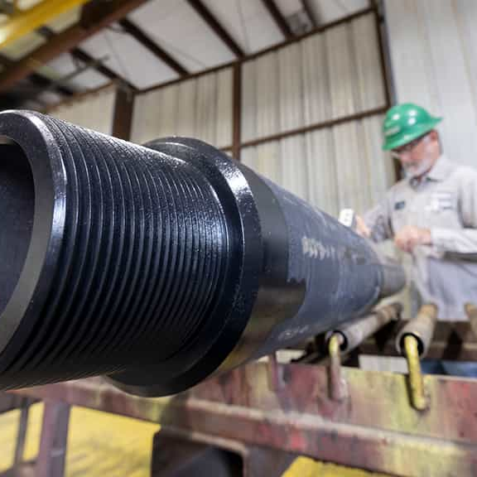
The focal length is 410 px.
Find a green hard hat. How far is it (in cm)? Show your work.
Location: (406, 125)
Edges: (383, 135), (429, 113)
Span in pixels = sqrt((429 - 383)^2 + (135 - 113)^2) = 51 px
Real span ≈ 24.2 cm
Distance from the camera = focal length * real span / span in pixels = 410 * 24.2 / 51 = 194.5 cm
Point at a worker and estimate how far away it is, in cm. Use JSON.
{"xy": [437, 225], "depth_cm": 187.1}
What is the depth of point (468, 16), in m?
2.482
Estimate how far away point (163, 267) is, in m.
0.625
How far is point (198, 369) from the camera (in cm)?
68.1
